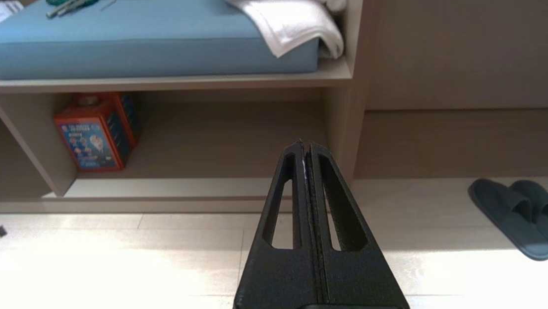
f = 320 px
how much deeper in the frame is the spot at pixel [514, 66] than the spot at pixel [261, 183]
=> Approximately 237 mm.
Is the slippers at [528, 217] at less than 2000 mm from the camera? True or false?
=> True.
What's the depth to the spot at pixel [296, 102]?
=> Approximately 1249 mm.
